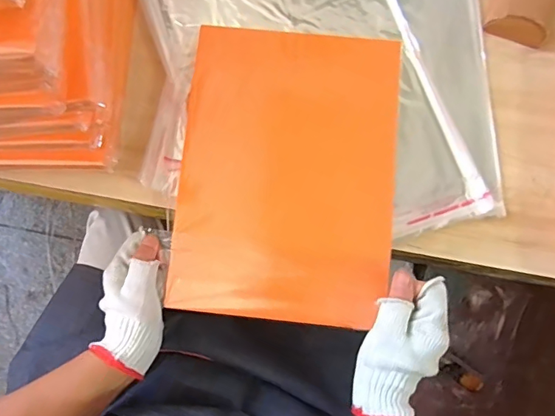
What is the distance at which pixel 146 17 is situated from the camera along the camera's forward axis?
1.651ft

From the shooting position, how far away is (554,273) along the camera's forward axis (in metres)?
0.482

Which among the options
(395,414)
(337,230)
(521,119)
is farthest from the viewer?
(521,119)

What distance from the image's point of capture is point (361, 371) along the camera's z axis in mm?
406

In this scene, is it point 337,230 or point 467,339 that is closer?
point 337,230

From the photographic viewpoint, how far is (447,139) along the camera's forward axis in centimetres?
49.4

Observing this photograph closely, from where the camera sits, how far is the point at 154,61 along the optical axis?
492 mm

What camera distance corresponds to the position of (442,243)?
469mm

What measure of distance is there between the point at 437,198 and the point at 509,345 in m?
0.940

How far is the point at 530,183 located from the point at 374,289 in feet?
0.679

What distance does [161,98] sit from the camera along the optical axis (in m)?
0.482

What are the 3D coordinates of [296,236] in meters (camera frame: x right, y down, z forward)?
(0.018, 0.030, 0.469)

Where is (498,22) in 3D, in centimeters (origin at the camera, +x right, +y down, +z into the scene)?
(23.3, -19.7, 52.5)

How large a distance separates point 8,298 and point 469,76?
1.163 metres

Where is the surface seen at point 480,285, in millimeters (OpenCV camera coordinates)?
(541, 211, 1276)

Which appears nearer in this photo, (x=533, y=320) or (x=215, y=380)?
(x=215, y=380)

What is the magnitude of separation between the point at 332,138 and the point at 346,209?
0.075 m

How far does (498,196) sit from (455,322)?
84.1cm

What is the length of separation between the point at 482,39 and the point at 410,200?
203 mm

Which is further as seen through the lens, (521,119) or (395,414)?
(521,119)

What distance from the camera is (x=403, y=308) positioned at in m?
0.403

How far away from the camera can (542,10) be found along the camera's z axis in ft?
1.722

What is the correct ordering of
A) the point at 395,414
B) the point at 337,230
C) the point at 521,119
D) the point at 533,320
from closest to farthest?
1. the point at 395,414
2. the point at 337,230
3. the point at 521,119
4. the point at 533,320
